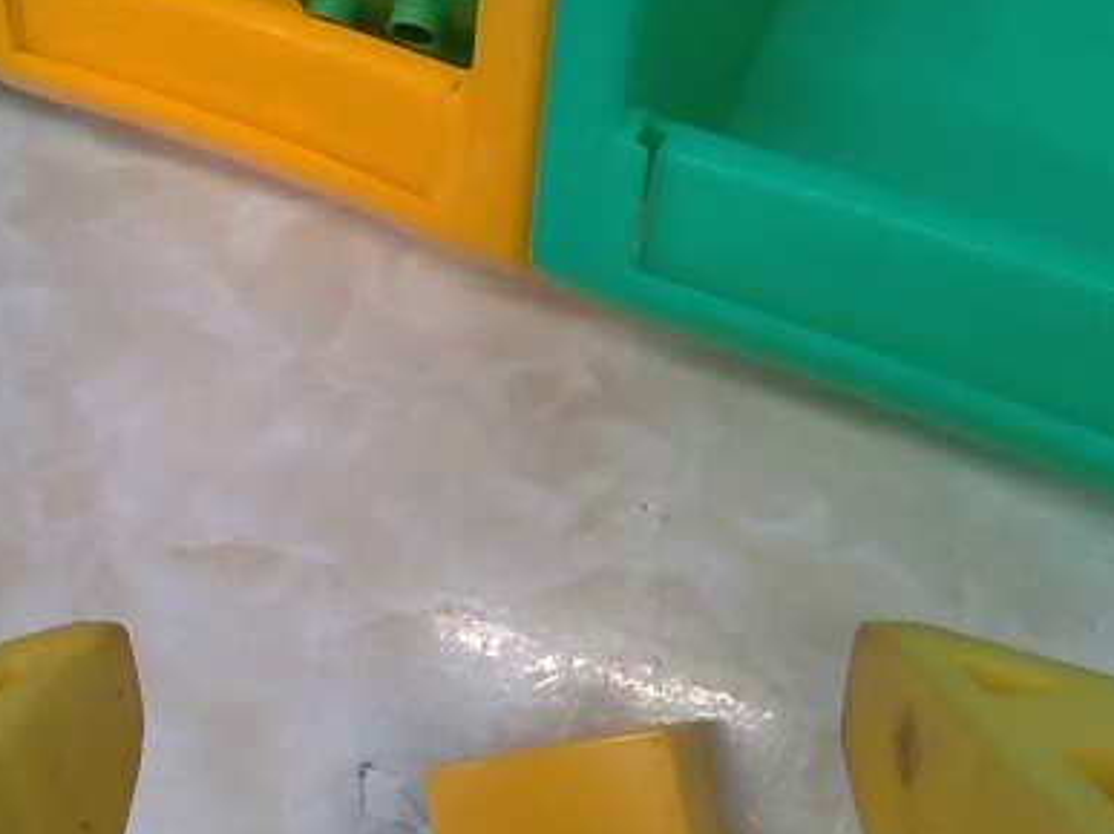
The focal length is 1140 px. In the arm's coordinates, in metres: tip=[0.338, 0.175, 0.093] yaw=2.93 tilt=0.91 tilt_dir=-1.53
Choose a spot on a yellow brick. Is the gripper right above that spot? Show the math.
Yellow brick: at (574, 832)
Where the gripper would land: (653, 711)
Offset right in the picture ≈ -0.006 m
Offset up in the picture ≈ -0.015 m
Picture right, in the arm's axes = (cos(yaw), sin(yaw)) = (cos(2.93), sin(2.93)) = (-0.978, 0.210)
Picture up, in the arm's axes = (-sin(yaw), cos(yaw)) = (-0.210, -0.978)
Move = offset right × picture right + offset up × picture up = -0.006 × (-0.978, 0.210) + (-0.015) × (-0.210, -0.978) = (0.009, 0.013) m
Target = tip + move = (0.338, 0.175) + (0.009, 0.013) = (0.347, 0.188) m
Length of the move = √(0.009² + 0.013²) = 0.016 m
Lined up (within 0.02 m)? 0.016 < 0.02, so yes
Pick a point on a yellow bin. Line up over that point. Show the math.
Yellow bin: at (113, 12)
Where the gripper would land: (653, 711)
Offset right in the picture ≈ -0.076 m
Offset up in the picture ≈ 0.107 m
Picture right, in the arm's axes = (cos(yaw), sin(yaw)) = (cos(2.93), sin(2.93)) = (-0.978, 0.210)
Picture up, in the arm's axes = (-sin(yaw), cos(yaw)) = (-0.210, -0.978)
Move = offset right × picture right + offset up × picture up = -0.076 × (-0.978, 0.210) + 0.107 × (-0.210, -0.978) = (0.052, -0.121) m
Target = tip + move = (0.338, 0.175) + (0.052, -0.121) = (0.390, 0.054) m
Length of the move = √(0.052² + (-0.121)²) = 0.132 m
Lined up already (within 0.02 m)? 0.132 ≥ 0.02, so no
